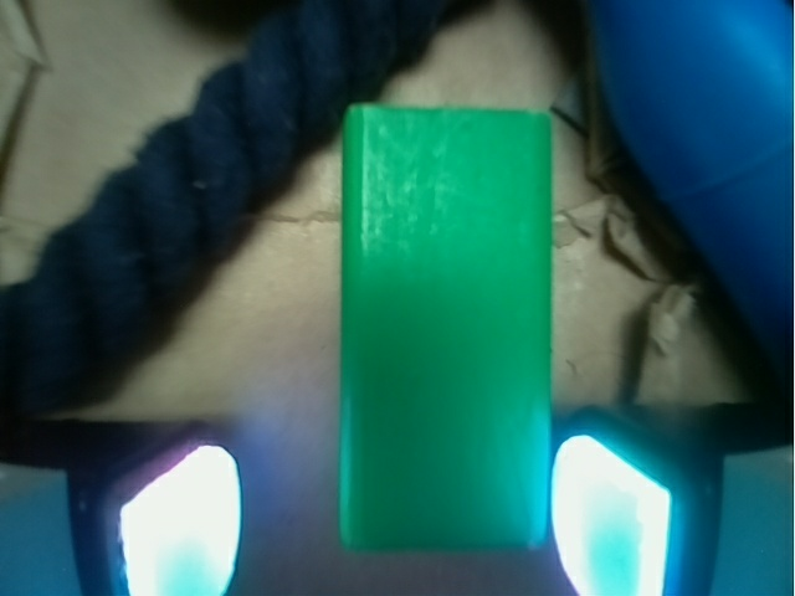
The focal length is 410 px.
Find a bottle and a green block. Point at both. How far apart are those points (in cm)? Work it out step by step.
Bottle: pixel (708, 101), depth ≈ 4.7 cm
Green block: pixel (447, 328), depth ≈ 5.5 cm
Gap in the image plane ≈ 4.3 cm
Depth gap = 5.5 - 4.7 = 0.8 cm
Total distance = √(gap in the image plane² + depth gap²) = √(4.3² + 0.8²) = 4.4 cm
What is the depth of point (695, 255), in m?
0.064
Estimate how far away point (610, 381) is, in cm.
7.0
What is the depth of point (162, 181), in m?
0.058
